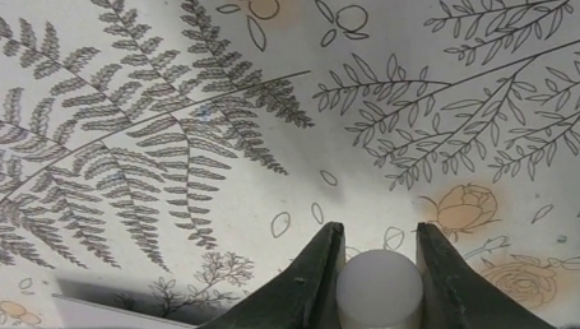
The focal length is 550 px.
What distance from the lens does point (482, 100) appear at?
0.417ft

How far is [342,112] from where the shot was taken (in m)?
0.14

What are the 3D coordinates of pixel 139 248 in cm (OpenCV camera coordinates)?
(-4.9, 2.8, 19.3)

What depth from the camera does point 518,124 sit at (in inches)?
5.09

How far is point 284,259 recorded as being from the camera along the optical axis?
0.18 metres

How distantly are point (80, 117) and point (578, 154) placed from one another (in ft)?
0.43

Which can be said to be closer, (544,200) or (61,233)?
(544,200)

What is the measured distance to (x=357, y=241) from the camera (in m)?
0.17

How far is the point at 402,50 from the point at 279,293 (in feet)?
0.20

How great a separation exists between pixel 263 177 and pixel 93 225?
6.4 cm

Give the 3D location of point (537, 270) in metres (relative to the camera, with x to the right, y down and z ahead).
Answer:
(0.077, 0.033, 0.162)

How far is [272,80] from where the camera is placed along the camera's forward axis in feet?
0.45

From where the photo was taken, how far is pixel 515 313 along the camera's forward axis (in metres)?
0.08

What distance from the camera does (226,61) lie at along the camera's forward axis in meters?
0.14

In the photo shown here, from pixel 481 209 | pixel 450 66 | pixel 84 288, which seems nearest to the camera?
pixel 450 66

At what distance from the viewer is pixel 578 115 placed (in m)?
0.12

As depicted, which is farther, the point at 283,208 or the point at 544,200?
the point at 283,208

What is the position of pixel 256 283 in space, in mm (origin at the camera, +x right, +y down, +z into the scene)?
(-11, 41, 194)

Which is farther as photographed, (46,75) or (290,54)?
(46,75)

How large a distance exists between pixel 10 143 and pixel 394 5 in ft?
0.39

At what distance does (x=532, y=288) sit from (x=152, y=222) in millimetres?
123

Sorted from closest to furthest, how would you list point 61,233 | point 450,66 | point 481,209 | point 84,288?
point 450,66 < point 481,209 < point 61,233 < point 84,288

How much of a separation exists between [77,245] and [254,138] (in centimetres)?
8.5
